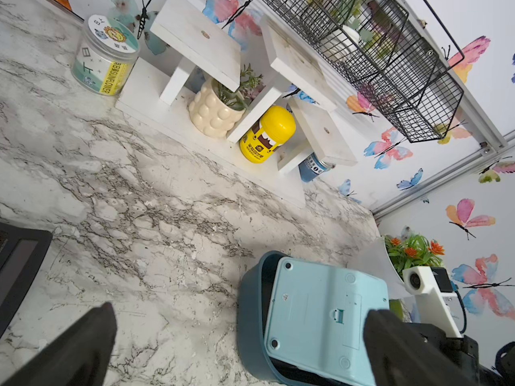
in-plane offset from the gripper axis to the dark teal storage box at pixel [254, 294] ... 2.3 cm right / 22.8 cm down
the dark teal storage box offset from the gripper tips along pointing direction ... 19.8 cm
